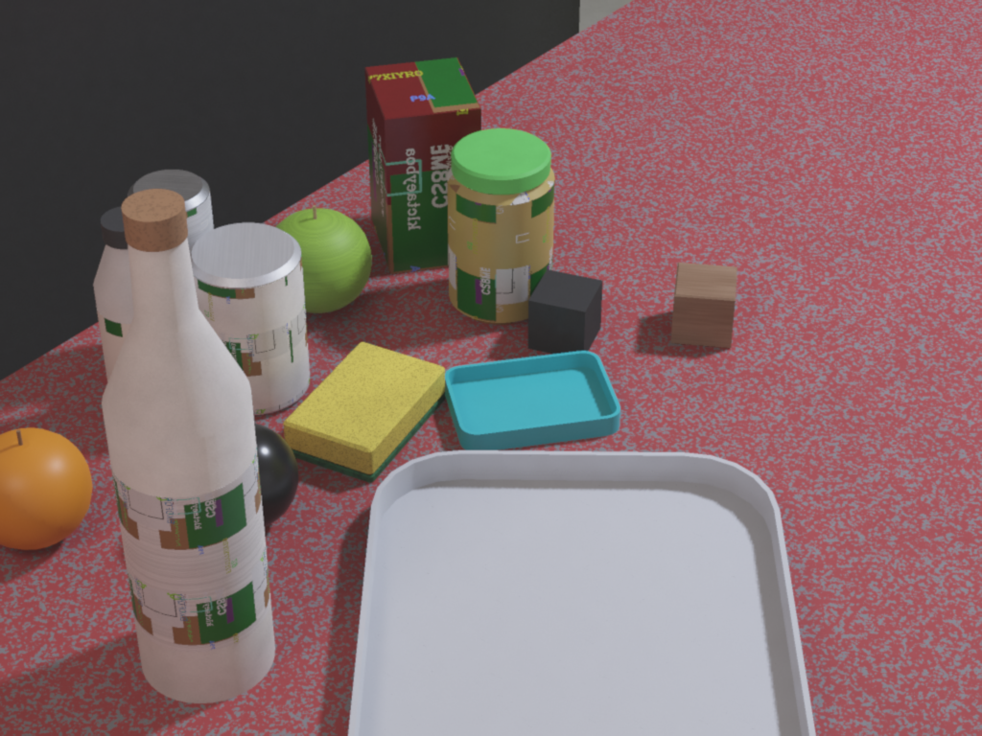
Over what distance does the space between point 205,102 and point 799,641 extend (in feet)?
2.97

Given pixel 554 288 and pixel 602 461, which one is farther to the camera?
pixel 554 288

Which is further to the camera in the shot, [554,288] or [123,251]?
[554,288]

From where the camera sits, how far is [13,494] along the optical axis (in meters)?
1.12

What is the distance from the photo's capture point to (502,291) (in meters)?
1.33

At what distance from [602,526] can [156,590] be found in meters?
0.29

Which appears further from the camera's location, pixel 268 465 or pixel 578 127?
pixel 578 127

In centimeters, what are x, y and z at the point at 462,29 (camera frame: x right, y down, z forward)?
(-3.0, -36.0, 203.3)

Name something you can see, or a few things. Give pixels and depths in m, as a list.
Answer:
- sponge (365, 411): 1.230 m
- box (415, 155): 1.350 m

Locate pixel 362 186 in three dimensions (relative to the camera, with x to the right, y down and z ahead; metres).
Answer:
(-0.101, -0.143, 1.506)

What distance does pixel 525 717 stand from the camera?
1.05m

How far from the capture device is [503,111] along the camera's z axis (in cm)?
160.3

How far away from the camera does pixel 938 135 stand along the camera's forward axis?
157.1 centimetres

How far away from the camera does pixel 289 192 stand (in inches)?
74.93

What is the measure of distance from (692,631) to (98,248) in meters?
0.81

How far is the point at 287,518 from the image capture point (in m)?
1.19

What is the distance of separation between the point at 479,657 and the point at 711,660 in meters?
0.13

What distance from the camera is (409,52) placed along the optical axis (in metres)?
1.97
